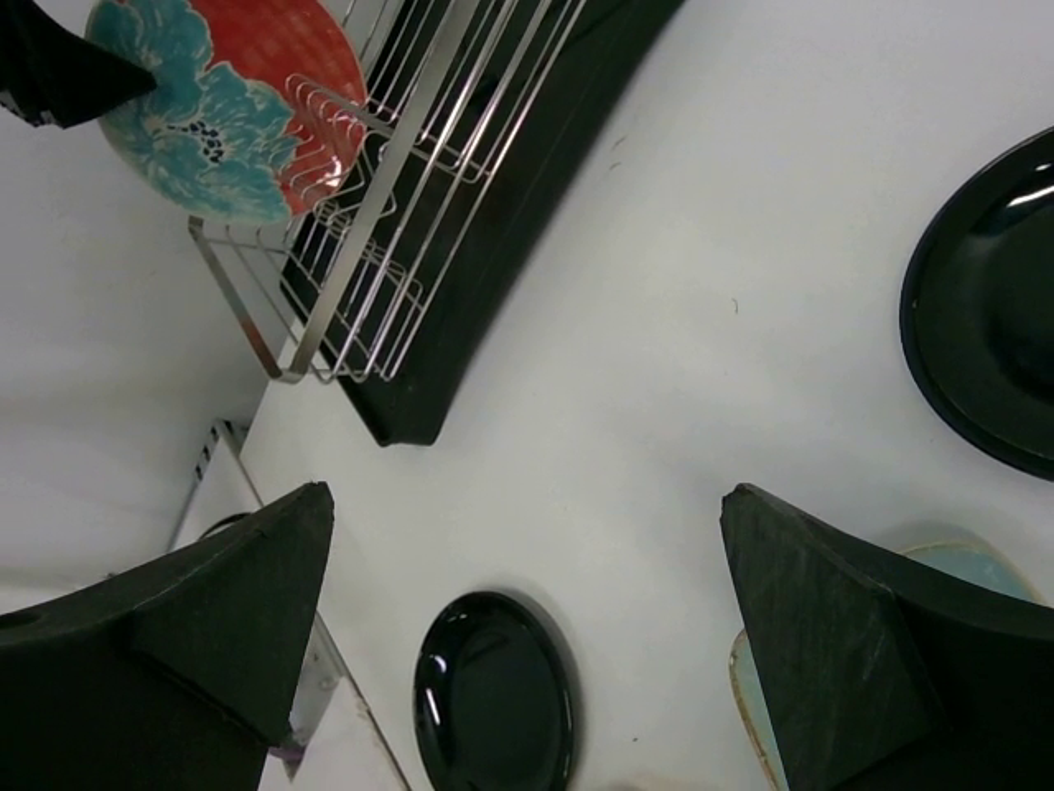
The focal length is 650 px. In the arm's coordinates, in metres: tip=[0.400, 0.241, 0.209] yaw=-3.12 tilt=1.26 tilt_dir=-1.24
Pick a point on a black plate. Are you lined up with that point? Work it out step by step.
Black plate: at (491, 688)
Where the gripper would land, going straight down: (846, 540)
Gap right in the picture ~ -0.238 m
Gap up in the picture ~ -0.085 m
Picture right, in the arm's axes = (cos(yaw), sin(yaw)) = (cos(-3.12), sin(-3.12)) = (-1.000, -0.022)
Picture up, in the arm's axes = (-sin(yaw), cos(yaw)) = (0.022, -1.000)
Move = gap right * picture right + gap up * picture up = -0.238 * (-1.000, -0.022) + (-0.085) * (0.022, -1.000) = (0.236, 0.090) m
Target = tip + move = (0.400, 0.241) + (0.236, 0.090) = (0.636, 0.331) m
Length of the move = sqrt(0.236**2 + 0.090**2) = 0.253 m
Lined up (within 0.02 m)? 0.253 >= 0.02, so no
